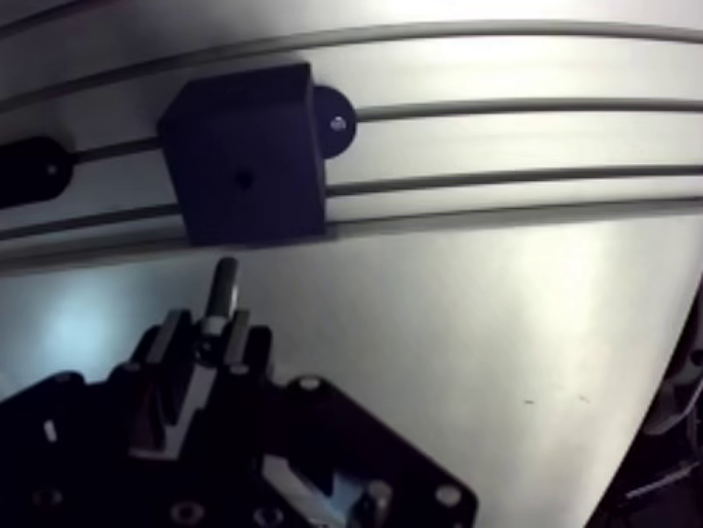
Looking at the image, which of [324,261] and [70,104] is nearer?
[70,104]

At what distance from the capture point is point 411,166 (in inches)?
13.28

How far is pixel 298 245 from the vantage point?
361 millimetres

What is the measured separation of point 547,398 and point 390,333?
0.17 meters

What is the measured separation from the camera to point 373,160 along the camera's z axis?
1.098ft

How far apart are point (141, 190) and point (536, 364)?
34.1 centimetres

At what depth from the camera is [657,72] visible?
11.65 inches

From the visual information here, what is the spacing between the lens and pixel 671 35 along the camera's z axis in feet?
0.94

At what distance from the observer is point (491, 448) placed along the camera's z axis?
50.5cm

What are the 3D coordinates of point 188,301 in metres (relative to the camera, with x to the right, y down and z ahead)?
(-0.121, 0.028, 0.389)

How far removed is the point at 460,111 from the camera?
0.32 metres

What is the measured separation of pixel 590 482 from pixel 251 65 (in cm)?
57.0

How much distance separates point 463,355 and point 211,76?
284 millimetres

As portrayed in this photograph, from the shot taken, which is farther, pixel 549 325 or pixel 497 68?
pixel 549 325

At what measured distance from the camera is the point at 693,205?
349 mm

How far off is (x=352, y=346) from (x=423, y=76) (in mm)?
213

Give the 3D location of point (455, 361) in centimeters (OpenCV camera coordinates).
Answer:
(8.5, 7.9, 43.0)

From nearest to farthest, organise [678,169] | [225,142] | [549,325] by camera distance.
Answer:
[225,142]
[678,169]
[549,325]

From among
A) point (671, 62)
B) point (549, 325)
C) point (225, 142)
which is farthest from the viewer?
point (549, 325)

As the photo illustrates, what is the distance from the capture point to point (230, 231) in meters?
0.28

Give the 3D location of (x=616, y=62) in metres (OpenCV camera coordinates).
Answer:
(0.170, -0.127, 0.294)

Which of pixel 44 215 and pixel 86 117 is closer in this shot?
pixel 86 117

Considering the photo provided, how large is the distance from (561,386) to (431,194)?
0.760 feet
